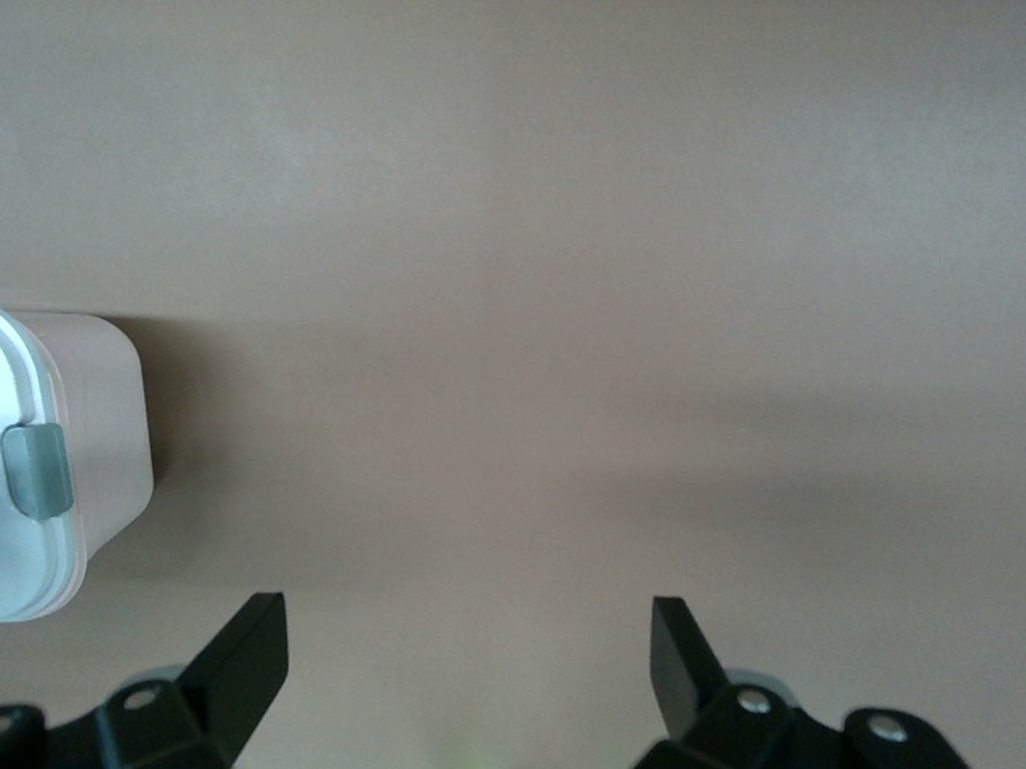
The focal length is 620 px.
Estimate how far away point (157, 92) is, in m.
0.507
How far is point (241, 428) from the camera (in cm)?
56.9
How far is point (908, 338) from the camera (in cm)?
53.2
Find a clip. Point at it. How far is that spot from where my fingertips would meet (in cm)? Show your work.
Where the fingertips would meet: at (476, 612), depth: about 16.4 cm
Clip: at (36, 471), depth: about 41.3 cm
Ahead = object depth - fingertip depth = 41.3 - 16.4 = 24.9 cm
Right of the fingertips: about -31.2 cm
Down from the fingertips: about -0.3 cm
Distance = sqrt(ahead^2 + right^2 + down^2) = sqrt(24.9^2 + (-31.2)^2 + (-0.3)^2) = 39.9 cm
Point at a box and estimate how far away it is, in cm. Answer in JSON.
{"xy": [98, 415], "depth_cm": 47.6}
